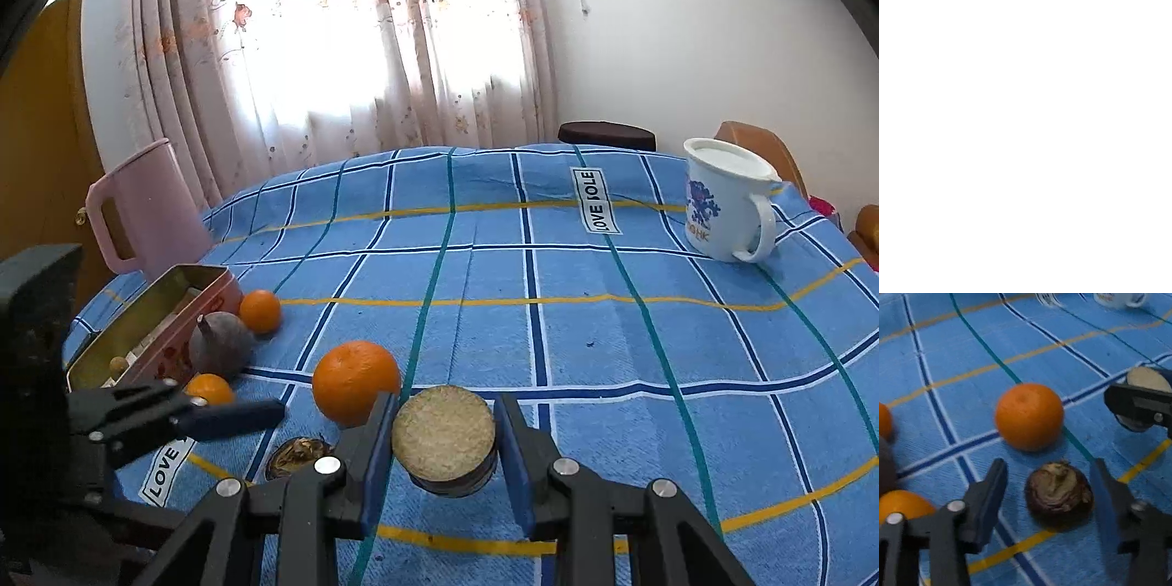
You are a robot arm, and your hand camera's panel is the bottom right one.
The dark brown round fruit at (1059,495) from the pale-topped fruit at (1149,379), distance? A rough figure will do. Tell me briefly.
It's about 9 centimetres.
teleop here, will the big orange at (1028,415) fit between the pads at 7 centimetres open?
yes
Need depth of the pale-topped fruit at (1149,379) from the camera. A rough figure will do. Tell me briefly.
I'd say 13 centimetres.
